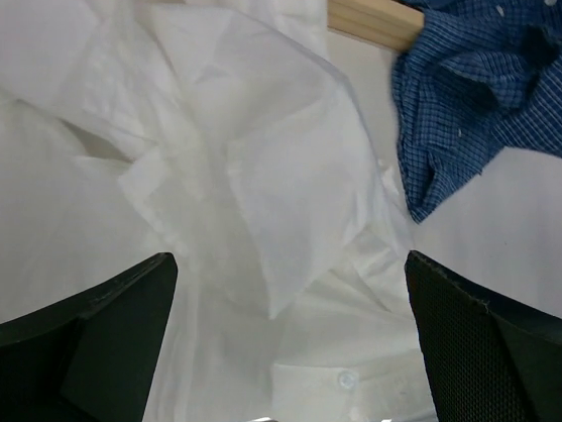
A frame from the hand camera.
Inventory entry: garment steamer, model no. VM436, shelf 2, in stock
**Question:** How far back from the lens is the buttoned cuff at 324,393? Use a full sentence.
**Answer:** Seen from the camera, the buttoned cuff at 324,393 lies at a depth of 25.4 centimeters.

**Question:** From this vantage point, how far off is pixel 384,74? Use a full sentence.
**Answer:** Seen from the camera, pixel 384,74 lies at a depth of 44.1 centimeters.

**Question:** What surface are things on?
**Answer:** The fabrics lie on a plain, pale surface.

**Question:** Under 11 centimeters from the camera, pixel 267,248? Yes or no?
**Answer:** no

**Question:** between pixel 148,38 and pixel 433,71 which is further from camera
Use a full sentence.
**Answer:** Between pixel 148,38 and pixel 433,71, the more distant from the lens is pixel 433,71.

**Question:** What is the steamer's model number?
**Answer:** VM436

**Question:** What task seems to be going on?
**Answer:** Handling cloth or clothing

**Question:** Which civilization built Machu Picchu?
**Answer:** The Inca built Machu Picchu.

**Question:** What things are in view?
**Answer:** White fabric, blue checked cloth, a wooden bar, black gripper fingers

